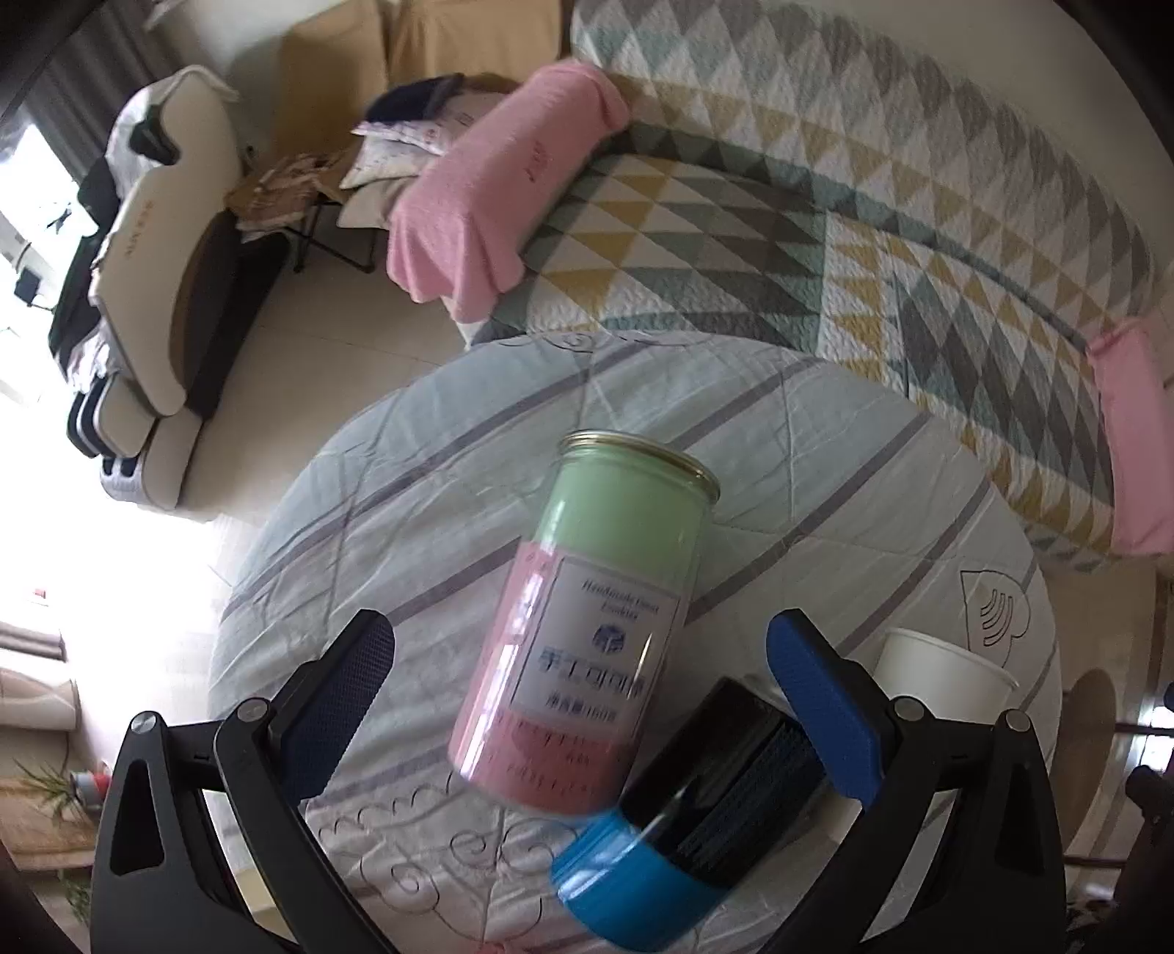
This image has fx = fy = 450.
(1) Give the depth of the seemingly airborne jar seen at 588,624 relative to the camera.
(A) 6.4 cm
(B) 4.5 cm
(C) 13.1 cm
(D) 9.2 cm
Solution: (C)
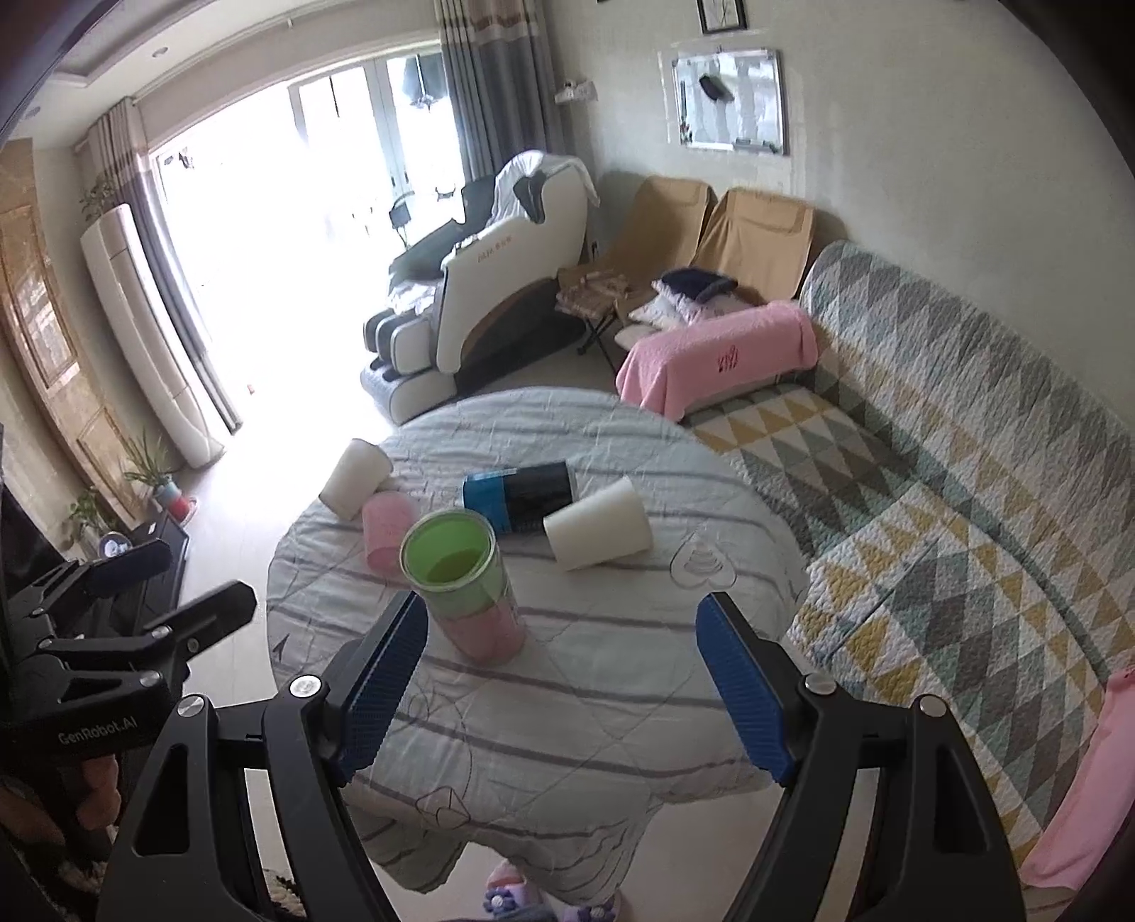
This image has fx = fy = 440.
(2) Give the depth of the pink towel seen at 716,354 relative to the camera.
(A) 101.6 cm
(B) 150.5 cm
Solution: (A)
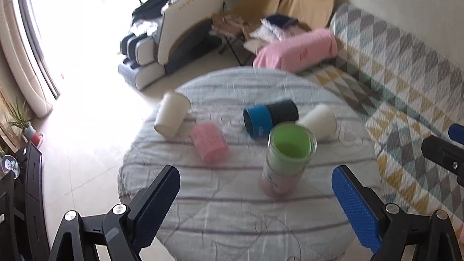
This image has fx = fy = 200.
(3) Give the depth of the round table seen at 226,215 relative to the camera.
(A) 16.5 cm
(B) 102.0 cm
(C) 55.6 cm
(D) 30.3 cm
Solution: (D)
